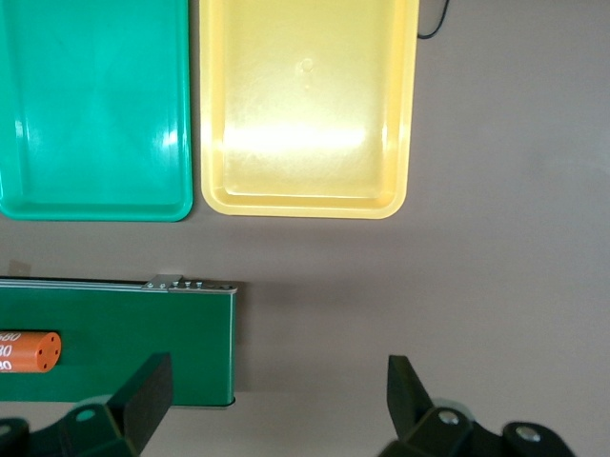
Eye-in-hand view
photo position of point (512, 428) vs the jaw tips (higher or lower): Lower.
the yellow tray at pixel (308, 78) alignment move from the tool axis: Right 0.6 inches / up 8.7 inches.
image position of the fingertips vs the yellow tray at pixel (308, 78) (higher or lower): Lower.
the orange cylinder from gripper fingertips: 16.1 inches.
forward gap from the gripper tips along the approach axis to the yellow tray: 13.6 inches.
